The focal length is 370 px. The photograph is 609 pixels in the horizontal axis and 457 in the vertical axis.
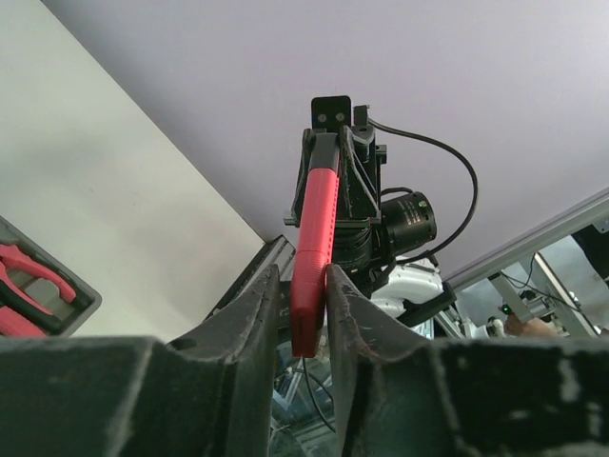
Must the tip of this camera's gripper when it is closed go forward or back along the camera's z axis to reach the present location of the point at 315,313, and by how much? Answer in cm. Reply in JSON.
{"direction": "back", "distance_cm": 1.9}

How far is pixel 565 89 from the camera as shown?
23.69 inches

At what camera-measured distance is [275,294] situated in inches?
5.10

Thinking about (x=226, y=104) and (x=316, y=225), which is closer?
(x=316, y=225)

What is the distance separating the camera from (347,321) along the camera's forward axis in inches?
3.55

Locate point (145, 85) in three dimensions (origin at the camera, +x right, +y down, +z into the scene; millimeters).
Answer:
(-335, -298, 760)

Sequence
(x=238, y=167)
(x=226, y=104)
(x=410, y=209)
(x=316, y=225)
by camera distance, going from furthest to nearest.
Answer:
(x=238, y=167), (x=226, y=104), (x=410, y=209), (x=316, y=225)

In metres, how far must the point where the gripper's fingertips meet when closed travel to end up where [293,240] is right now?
0.695

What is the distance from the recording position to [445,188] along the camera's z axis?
0.722 meters

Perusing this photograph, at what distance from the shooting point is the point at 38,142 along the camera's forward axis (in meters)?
0.520

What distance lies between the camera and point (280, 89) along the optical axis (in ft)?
2.316

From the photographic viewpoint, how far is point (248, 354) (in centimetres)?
7.7

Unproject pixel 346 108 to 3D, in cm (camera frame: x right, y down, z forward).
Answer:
(3.9, -11.9, 36.5)

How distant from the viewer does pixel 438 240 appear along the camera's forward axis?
2.523ft

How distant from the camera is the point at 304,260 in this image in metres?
0.148

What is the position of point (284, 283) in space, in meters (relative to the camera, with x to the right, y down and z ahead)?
(-0.030, 0.074, 0.506)

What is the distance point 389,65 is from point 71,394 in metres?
0.706

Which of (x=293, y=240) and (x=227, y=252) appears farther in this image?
(x=293, y=240)

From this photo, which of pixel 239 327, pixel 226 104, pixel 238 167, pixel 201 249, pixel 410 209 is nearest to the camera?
pixel 239 327

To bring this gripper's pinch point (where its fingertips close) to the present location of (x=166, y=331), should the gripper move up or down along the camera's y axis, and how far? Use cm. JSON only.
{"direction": "down", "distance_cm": 12.2}

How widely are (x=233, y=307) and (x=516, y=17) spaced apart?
69.0 cm

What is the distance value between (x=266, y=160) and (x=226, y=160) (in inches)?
3.54

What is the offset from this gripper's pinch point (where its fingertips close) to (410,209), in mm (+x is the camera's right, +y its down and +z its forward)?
(106, -38, 222)

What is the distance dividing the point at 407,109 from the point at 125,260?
1.748 feet

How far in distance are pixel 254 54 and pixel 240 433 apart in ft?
2.373

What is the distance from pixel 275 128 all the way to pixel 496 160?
422 millimetres

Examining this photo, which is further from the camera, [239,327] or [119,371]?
[239,327]
